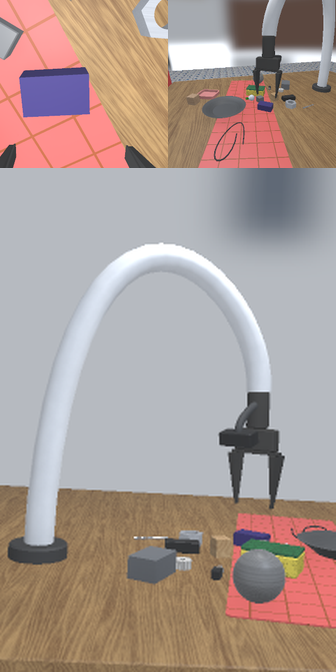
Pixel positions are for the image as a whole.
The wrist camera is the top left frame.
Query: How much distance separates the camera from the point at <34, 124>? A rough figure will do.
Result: I'd estimate 20 cm.
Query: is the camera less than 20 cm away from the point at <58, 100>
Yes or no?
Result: yes
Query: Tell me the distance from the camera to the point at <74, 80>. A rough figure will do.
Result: Somewhere near 16 cm.
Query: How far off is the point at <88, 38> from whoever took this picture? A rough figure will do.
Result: About 18 cm from the camera.
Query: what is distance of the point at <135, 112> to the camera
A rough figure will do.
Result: Depth: 21 cm.
